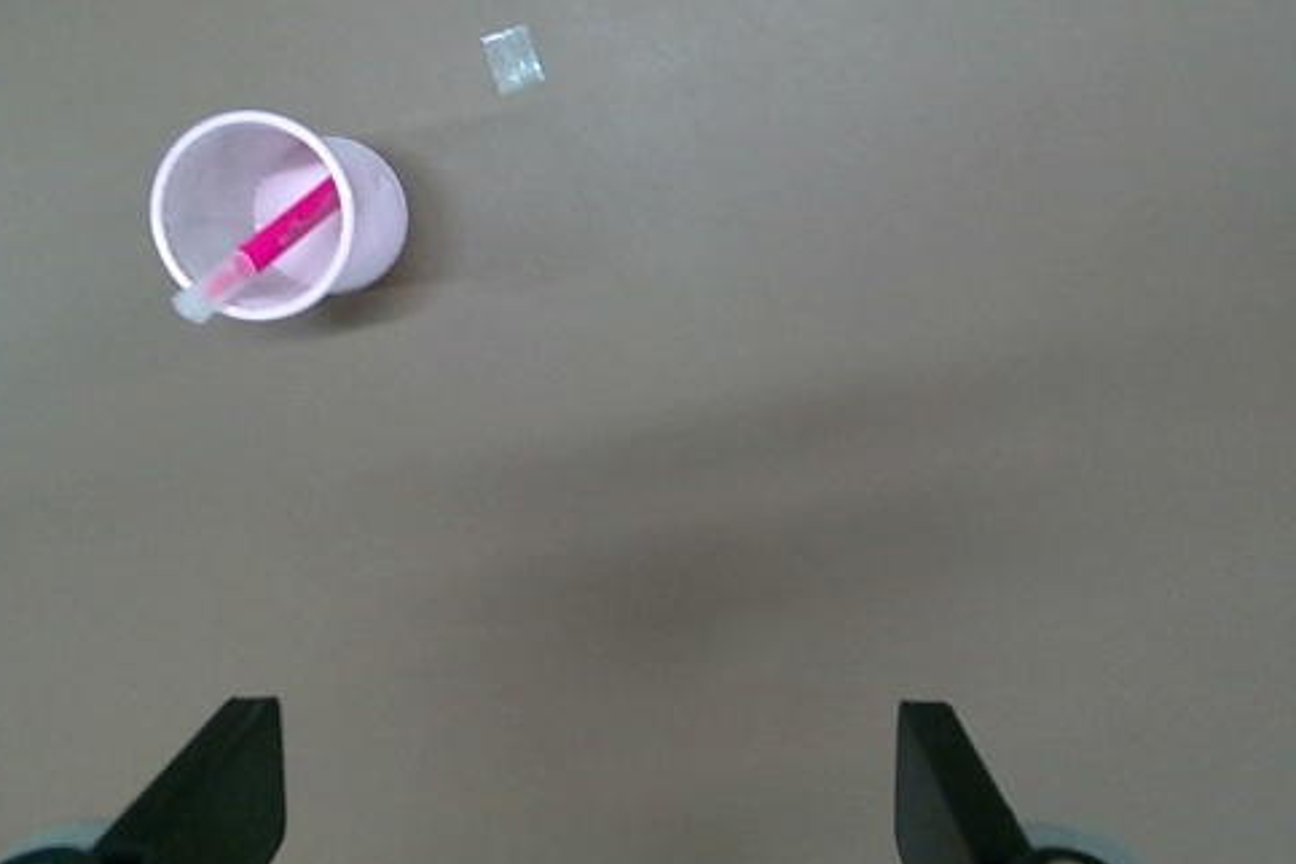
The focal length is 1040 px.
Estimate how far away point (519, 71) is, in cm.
51.9
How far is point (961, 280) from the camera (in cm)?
52.7
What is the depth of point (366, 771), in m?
0.582
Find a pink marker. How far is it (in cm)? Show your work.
Pixel: (218, 285)
Edges: (184, 313), (337, 187)
Span in pixels = √((337 − 184)² + (313 − 187)²) = 198 px
Actual span ≈ 8.8 cm
Depth = focal length × actual span ÷ span in pixels = 1040 × 8.8 ÷ 198 = 46.2 cm
